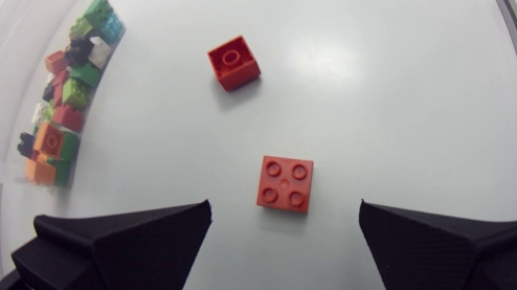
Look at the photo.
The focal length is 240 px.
the flat red brick at (285, 183)_width: 0.031 m
farther object (the small red brick at (233, 62) | the flat red brick at (285, 183)): the small red brick
